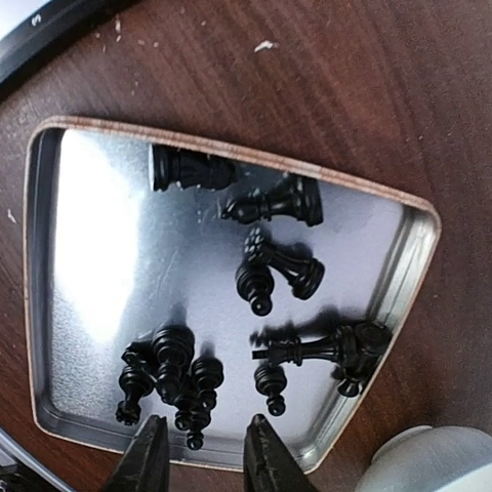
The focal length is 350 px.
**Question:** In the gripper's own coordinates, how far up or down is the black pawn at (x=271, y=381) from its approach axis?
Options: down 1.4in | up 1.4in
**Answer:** down 1.4in

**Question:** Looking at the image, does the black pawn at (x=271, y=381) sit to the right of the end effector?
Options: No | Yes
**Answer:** Yes

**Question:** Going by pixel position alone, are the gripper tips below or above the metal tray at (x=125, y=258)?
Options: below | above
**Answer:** below

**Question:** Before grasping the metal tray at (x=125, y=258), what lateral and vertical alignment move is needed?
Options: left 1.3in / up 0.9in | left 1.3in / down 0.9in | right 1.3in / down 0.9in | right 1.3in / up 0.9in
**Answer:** left 1.3in / up 0.9in

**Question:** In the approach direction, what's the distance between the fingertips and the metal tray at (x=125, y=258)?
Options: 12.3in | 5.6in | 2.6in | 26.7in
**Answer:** 2.6in

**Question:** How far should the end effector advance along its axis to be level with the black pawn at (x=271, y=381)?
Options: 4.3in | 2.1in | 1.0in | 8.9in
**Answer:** 2.1in

